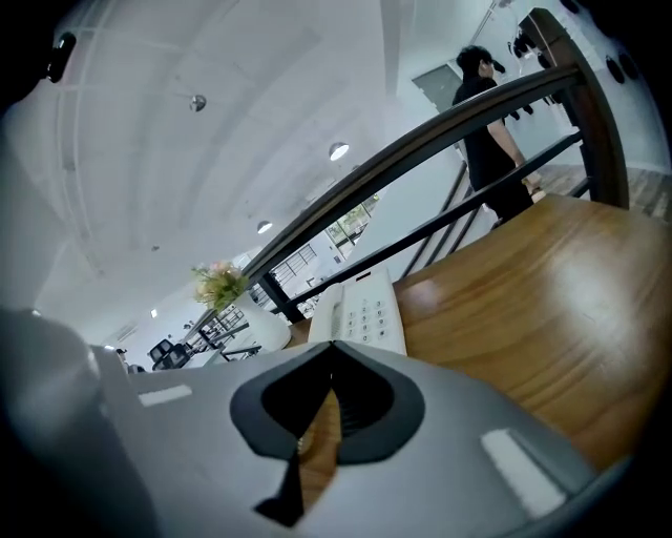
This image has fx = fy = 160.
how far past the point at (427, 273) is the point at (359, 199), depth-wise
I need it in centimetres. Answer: 11.3
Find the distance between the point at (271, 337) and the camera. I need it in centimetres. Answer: 44.5
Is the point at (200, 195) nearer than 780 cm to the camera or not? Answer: Yep.
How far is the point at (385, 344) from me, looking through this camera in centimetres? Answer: 24.0
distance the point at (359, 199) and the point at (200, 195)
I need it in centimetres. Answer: 505.7
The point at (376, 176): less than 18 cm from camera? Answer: Nope.
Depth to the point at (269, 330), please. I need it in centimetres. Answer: 44.7
